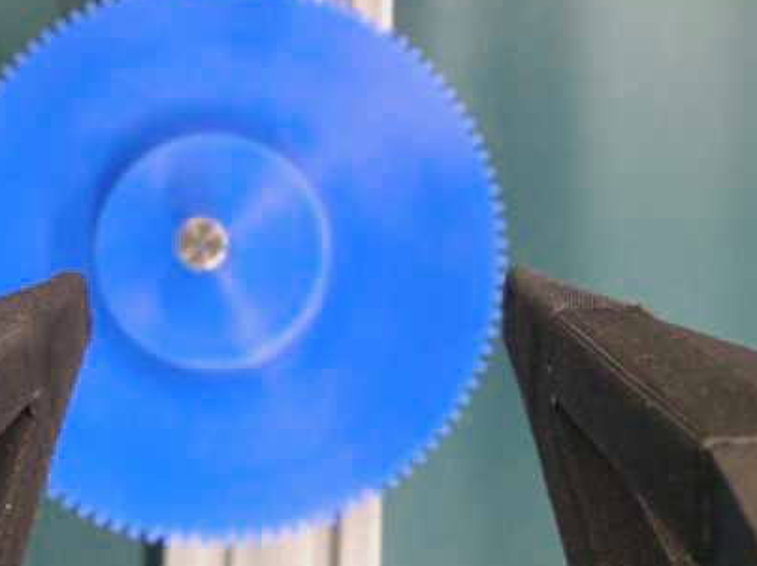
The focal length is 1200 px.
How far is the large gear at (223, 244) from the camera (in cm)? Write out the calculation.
Physical size ≈ 14.7 cm
Opposite edges: (80, 12), (374, 489)
Apparent size = √((374 - 80)² + (489 - 12)²) = 560 px
Distance from the camera = focal length × physical size / apparent size = 1200 × 14.7 / 560 = 31.5 cm
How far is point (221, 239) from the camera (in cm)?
28.6
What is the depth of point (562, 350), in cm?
13.4
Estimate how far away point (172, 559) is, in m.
0.330
